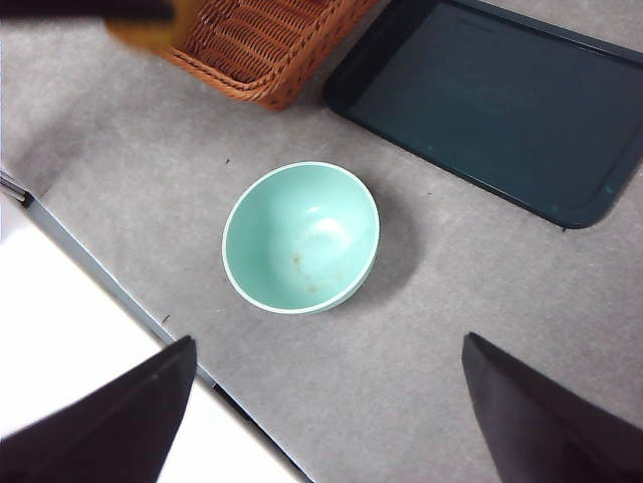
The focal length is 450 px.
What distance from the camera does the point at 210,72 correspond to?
0.406 meters

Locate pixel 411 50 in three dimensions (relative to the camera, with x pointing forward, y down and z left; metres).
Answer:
(0.430, -0.179, -0.077)

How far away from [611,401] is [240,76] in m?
0.419

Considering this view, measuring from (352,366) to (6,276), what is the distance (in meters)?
0.362

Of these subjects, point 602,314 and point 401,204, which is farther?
point 401,204

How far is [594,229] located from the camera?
0.332m

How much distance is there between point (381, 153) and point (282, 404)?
224 mm

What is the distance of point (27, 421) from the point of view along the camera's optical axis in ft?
1.269

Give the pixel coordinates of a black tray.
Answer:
[502, 101]

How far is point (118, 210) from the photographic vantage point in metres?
0.451

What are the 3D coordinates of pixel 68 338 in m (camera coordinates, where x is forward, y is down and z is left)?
(0.408, 0.088, 0.234)

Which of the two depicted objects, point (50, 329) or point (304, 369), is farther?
point (50, 329)

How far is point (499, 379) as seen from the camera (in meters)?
0.099

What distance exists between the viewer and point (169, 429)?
0.347 feet

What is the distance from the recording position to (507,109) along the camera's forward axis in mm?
382

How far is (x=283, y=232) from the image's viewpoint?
38.9 cm

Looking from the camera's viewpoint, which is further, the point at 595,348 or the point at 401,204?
the point at 401,204

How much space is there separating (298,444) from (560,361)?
19.0 centimetres
